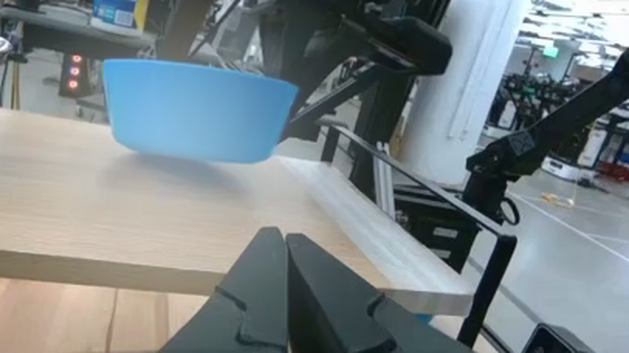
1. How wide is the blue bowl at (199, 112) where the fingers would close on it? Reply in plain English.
Edge to edge, the blue bowl at (199, 112) spans 5.1 centimeters.
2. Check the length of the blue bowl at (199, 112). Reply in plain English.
The estimated length of the blue bowl at (199, 112) is 10.5 centimeters.
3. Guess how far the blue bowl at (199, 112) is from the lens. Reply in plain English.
The distance between the lens and the blue bowl at (199, 112) is 26.1 centimeters.
